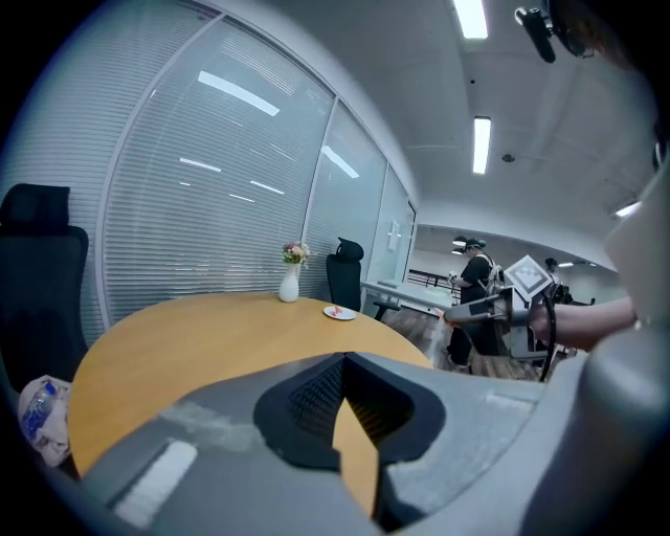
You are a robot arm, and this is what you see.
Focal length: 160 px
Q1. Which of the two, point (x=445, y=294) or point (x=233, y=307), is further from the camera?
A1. Point (x=445, y=294)

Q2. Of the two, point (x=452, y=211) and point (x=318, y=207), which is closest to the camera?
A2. Point (x=318, y=207)

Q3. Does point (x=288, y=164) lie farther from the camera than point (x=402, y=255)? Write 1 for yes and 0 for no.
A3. 0

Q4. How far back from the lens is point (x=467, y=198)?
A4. 9.2 ft

